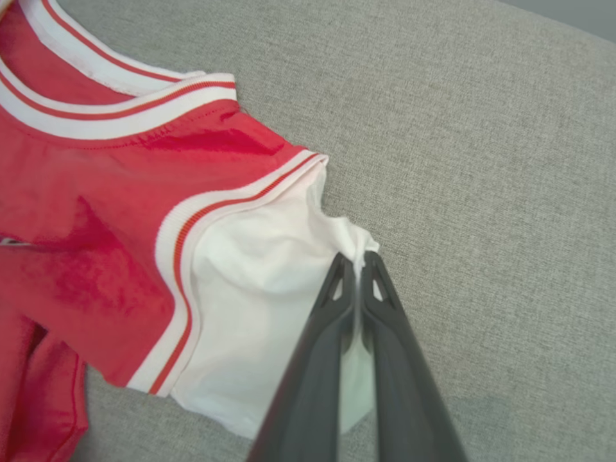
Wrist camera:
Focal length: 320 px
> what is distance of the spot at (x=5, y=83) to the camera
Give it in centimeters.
18.5 cm.
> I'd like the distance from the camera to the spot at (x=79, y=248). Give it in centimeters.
16.3 cm.
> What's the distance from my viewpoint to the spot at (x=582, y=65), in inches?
7.0 in.
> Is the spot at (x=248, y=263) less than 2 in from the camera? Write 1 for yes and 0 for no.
0
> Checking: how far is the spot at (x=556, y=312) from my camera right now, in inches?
5.8 in.
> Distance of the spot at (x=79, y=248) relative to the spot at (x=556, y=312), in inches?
9.5 in.
